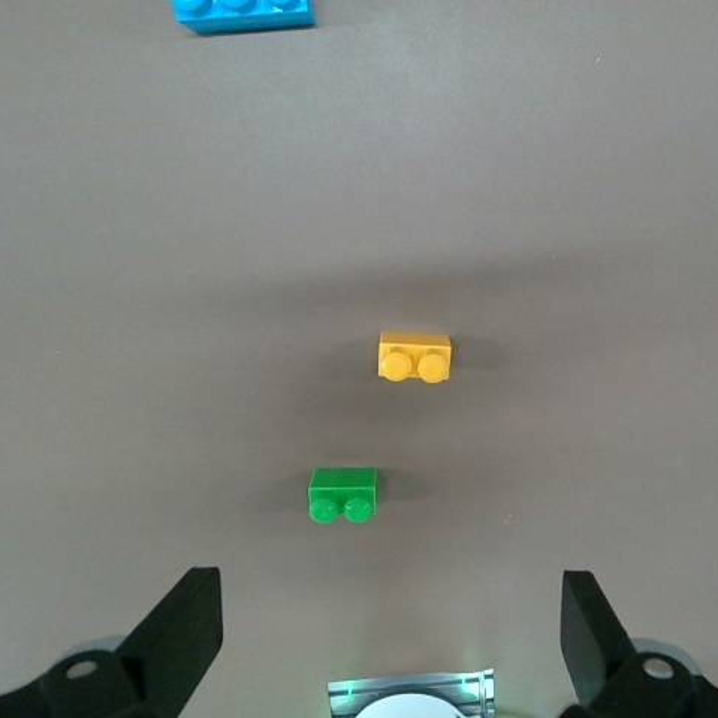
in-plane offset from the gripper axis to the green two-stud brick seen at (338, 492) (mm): 77 to the left, 91 down
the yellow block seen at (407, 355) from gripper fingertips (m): 0.34
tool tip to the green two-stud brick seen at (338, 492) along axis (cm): 38
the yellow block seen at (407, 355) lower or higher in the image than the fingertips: higher
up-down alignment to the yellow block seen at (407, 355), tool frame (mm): 42 up
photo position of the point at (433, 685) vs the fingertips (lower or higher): lower
